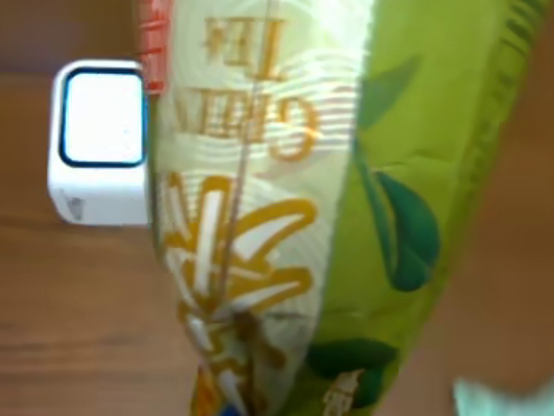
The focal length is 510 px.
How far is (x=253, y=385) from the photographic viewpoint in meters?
0.068

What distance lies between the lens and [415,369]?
1.349ft

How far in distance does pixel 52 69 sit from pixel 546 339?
0.531m

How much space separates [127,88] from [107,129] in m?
0.037

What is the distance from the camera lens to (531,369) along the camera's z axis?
0.419 m

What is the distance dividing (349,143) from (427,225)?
1.6cm

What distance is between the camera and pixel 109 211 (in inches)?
16.61

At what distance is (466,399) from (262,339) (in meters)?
0.390

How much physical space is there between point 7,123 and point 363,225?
0.505 m

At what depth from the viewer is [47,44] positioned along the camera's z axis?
0.506 m

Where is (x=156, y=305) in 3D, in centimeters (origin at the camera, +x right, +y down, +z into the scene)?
(-9.8, 7.9, 41.9)

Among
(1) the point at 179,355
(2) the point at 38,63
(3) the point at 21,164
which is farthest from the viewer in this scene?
(2) the point at 38,63

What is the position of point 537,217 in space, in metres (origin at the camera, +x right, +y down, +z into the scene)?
(0.256, 0.009, 0.489)

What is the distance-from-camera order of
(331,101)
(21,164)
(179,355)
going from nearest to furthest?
(331,101), (179,355), (21,164)

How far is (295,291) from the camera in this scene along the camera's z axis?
0.064 m

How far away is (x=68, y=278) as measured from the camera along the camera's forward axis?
42.2 cm

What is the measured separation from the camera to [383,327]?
0.226ft

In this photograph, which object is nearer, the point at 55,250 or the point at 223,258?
the point at 223,258

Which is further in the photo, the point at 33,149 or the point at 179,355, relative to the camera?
the point at 33,149

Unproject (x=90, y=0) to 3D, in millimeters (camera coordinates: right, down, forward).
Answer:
(-180, -200, 492)

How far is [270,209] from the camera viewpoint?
0.207 feet

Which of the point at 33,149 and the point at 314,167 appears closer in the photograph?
the point at 314,167
